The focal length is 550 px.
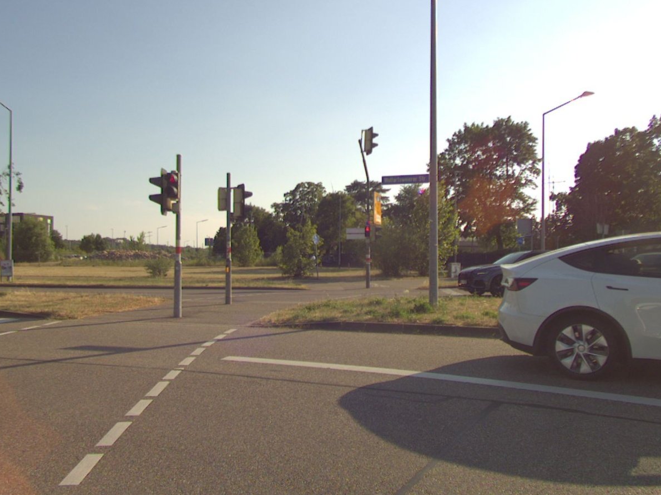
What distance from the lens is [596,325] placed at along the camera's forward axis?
6109 mm

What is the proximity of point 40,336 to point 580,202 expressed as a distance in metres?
63.5

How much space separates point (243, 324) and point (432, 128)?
585cm

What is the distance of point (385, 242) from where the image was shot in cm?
3555

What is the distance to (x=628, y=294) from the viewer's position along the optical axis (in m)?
6.00

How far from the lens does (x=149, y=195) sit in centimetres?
1203

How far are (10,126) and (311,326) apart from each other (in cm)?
2788

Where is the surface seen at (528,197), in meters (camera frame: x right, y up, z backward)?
(27.09, 6.66, -77.46)

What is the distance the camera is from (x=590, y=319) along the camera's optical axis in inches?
242

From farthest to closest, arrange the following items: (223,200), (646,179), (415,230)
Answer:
(646,179) → (415,230) → (223,200)

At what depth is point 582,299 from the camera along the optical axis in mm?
6168

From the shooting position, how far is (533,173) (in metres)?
77.4

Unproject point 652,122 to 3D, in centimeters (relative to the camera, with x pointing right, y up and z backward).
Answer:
(3348, 1271, -5956)

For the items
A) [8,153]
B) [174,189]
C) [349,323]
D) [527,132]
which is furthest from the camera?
[527,132]

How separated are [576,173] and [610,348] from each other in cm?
6513

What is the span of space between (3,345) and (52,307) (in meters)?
4.48

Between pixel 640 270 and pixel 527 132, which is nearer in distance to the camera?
pixel 640 270

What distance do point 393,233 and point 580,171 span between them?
3771 cm

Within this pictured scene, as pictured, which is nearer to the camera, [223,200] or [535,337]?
[535,337]

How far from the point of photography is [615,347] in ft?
20.0

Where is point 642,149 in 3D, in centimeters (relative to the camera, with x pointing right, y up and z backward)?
(3094, 948, -5667)

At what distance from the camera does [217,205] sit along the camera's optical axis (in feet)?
49.0

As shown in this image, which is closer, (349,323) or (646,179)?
(349,323)
